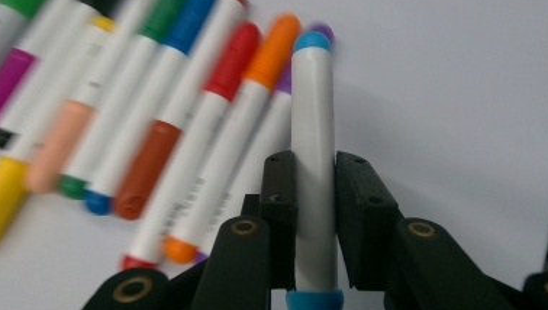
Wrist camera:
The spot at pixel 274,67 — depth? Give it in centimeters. The spot at pixel 274,67 sits about 16.1 cm away.
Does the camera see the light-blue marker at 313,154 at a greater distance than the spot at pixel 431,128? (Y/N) N.
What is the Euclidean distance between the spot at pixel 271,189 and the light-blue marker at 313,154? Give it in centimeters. Estimated: 2.2 cm.
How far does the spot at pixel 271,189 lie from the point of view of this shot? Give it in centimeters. That's 7.9 cm.
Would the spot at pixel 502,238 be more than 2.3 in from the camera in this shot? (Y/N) Y.
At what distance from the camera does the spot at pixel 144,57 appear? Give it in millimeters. Estimated at 170 mm.
